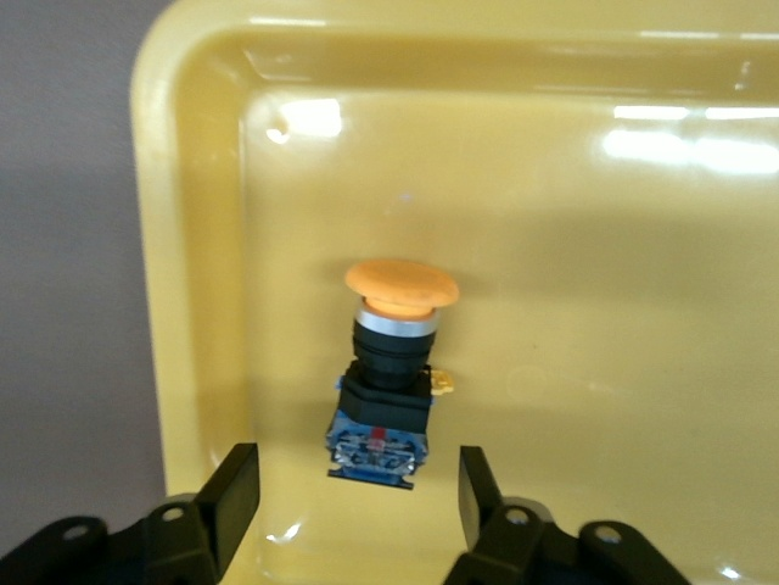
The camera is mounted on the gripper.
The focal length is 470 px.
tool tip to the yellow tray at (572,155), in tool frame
Right 7.5 cm / up 10.8 cm / forward 1.5 cm.
